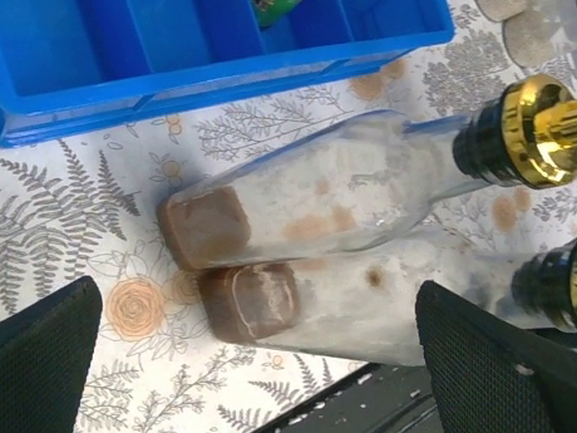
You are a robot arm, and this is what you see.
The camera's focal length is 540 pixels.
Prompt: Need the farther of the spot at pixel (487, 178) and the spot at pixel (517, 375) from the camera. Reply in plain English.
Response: Looks like the spot at pixel (487, 178).

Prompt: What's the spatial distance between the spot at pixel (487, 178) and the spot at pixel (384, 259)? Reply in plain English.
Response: roughly 0.071 m

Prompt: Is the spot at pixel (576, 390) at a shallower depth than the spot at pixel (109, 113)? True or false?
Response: true

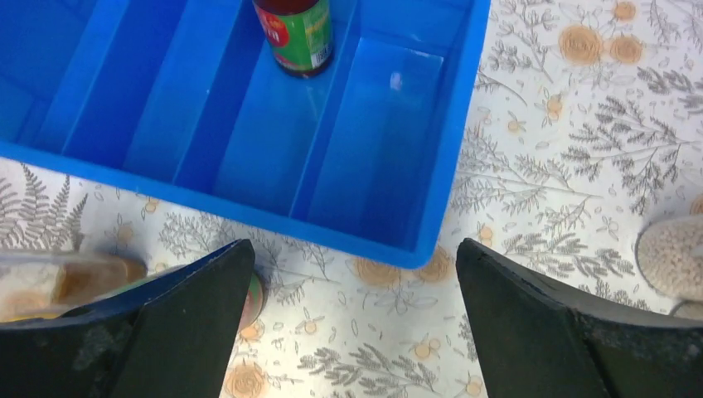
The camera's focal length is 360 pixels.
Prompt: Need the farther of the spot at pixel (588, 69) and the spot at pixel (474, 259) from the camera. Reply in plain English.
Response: Looks like the spot at pixel (588, 69).

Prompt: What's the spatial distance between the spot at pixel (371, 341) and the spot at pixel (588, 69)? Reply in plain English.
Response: roughly 0.303 m

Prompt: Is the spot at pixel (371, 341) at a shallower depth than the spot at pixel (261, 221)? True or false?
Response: false

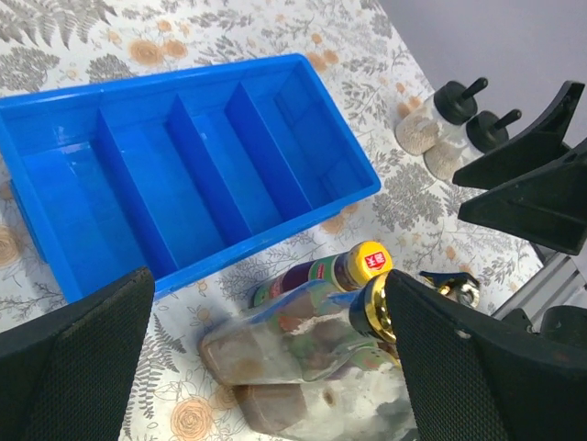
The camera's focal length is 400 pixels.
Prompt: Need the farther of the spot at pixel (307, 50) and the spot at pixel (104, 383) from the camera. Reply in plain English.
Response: Looks like the spot at pixel (307, 50).

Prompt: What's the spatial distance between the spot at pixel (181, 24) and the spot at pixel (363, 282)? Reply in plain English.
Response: roughly 0.449 m

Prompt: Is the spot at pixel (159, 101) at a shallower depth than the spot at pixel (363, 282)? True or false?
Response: false

